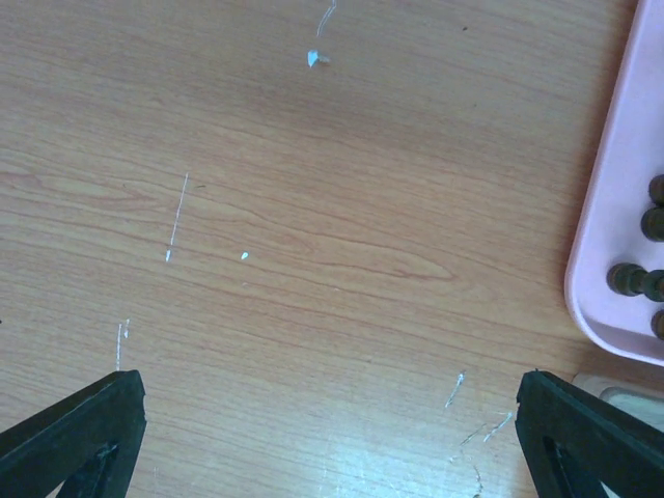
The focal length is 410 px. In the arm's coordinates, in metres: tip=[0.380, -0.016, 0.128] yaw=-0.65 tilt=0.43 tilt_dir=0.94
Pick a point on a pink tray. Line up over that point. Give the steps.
Pink tray: pixel (614, 321)
Where the gripper would land: (332, 318)
Gap right in the image: about 0.143 m
Gap up in the image: about 0.000 m
Image right, in the arm's axes = (cos(yaw), sin(yaw)) = (cos(-0.65), sin(-0.65)) = (0.796, -0.605)
Image up, in the arm's axes = (-sin(yaw), cos(yaw)) = (0.605, 0.796)
Move = gap right * image right + gap up * image up = 0.143 * (0.796, -0.605) + 0.000 * (0.605, 0.796) = (0.114, -0.087) m
Target = tip + move = (0.380, -0.016) + (0.114, -0.087) = (0.494, -0.103) m
Distance to move = sqrt(0.114^2 + (-0.087)^2) = 0.143 m
Lined up to begin with (within 0.02 m)? 0.143 >= 0.02, so no
